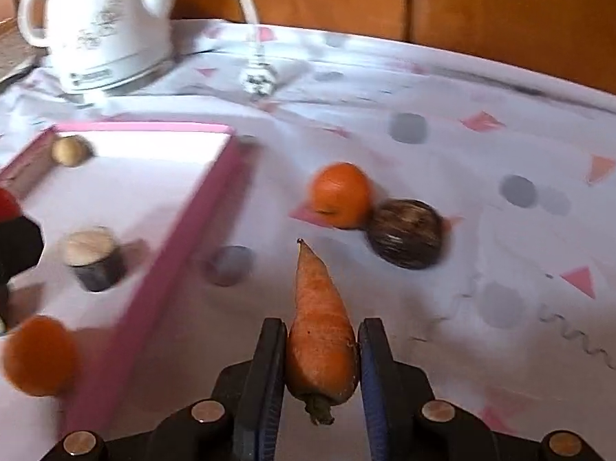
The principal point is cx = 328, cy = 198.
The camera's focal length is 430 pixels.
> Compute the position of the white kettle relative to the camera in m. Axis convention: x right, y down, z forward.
-0.221, -0.207, 0.364
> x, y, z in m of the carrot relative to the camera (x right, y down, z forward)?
0.000, 0.035, 0.104
